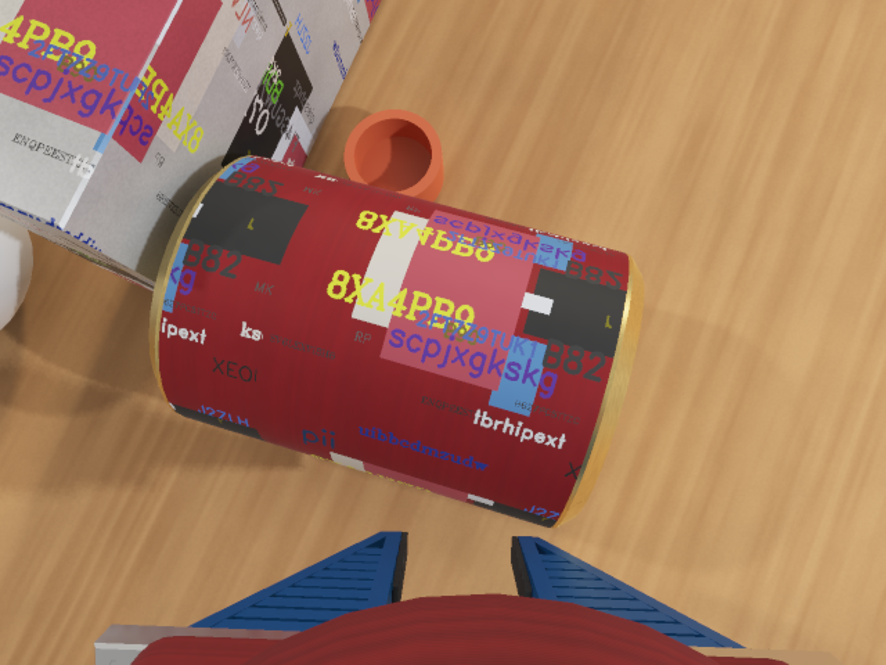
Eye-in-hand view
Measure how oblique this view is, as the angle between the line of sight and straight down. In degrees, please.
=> 11
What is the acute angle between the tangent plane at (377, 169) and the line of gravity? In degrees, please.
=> 90
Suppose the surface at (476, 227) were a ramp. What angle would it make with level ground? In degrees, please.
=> 48
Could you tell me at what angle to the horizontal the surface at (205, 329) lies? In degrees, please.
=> 22
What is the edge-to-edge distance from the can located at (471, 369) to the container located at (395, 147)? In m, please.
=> 0.01
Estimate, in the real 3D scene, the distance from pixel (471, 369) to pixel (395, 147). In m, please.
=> 0.11
